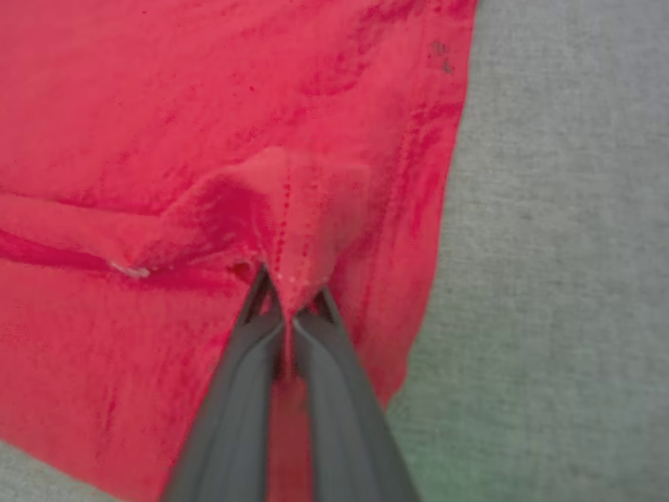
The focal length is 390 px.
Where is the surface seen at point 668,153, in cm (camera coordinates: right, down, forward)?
(10.7, -3.2, 13.4)

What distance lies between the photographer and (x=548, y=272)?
121 millimetres

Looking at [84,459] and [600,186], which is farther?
[600,186]

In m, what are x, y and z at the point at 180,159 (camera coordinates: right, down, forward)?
(-0.055, -0.033, 0.131)

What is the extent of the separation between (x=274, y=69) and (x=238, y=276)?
0.082 m

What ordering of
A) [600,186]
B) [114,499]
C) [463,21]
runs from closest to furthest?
[114,499]
[600,186]
[463,21]

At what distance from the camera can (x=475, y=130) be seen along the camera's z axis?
5.32 inches

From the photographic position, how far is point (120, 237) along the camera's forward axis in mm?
117

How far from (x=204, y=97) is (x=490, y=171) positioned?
0.105m

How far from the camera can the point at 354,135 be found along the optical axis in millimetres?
129

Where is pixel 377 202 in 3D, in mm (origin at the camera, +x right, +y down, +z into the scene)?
(13, -15, 122)

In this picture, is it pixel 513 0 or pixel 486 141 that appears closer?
pixel 486 141

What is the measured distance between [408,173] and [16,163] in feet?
0.483

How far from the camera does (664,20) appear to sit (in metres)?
0.154

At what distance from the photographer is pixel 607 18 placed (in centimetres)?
15.4

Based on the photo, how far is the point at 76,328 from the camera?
0.115 metres

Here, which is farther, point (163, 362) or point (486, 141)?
point (486, 141)

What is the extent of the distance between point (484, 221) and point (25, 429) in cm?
15.6

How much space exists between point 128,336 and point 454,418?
99 millimetres

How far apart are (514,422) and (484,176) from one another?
0.238 feet

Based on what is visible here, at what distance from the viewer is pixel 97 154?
0.132 metres

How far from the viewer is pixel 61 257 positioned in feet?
0.401

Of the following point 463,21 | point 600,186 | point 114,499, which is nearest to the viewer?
point 114,499
